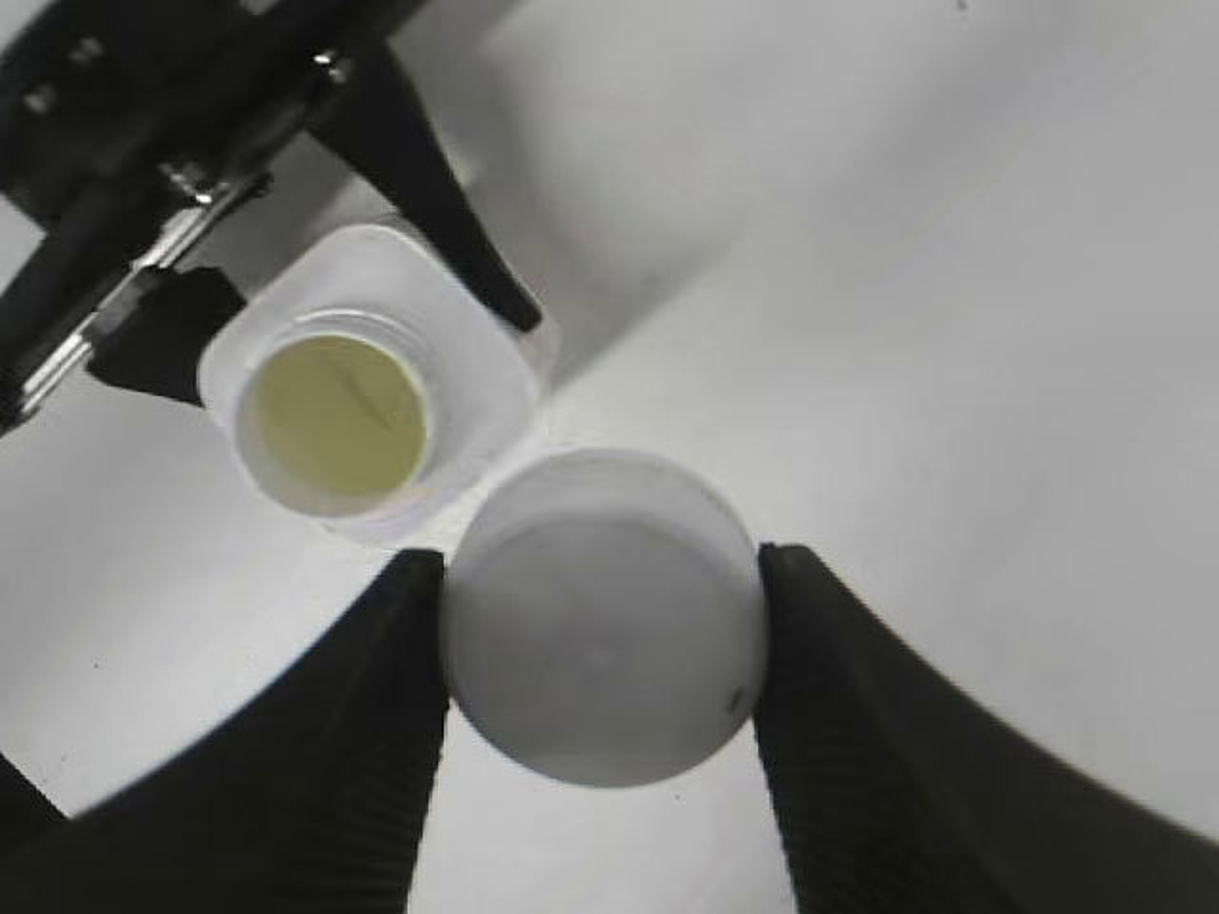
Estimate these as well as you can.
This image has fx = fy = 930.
**Question:** Assuming the axes x right, y down, z forward, what is the location of the open bottle in inches relative to the camera?
**Answer:** (-1.8, -0.1, 6.4)

